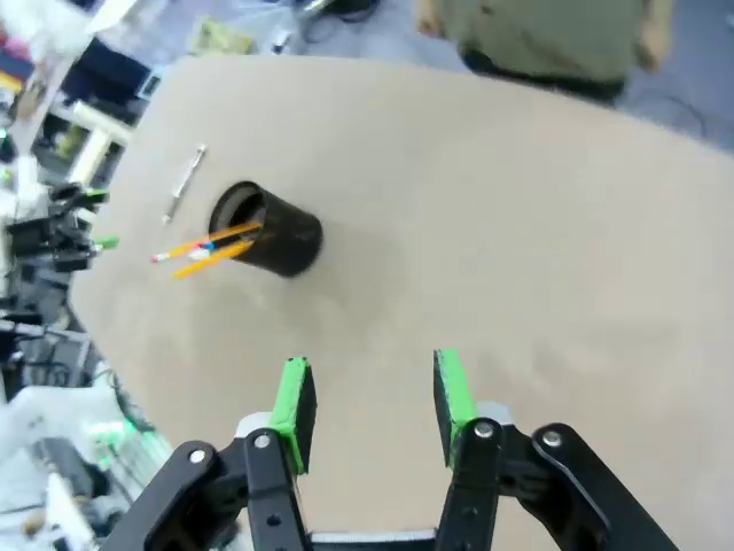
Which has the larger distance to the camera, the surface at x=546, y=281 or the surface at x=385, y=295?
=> The surface at x=385, y=295
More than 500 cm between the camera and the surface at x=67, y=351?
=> Nope
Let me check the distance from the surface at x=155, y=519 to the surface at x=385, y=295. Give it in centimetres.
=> ~34.3 cm
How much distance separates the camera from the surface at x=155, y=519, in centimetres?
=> ~7.4 cm
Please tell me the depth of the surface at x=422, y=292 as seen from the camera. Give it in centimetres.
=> ~39.1 cm
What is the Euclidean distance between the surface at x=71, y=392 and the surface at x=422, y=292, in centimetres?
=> ~81.6 cm
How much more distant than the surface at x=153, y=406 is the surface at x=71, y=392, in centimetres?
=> ~18.2 cm
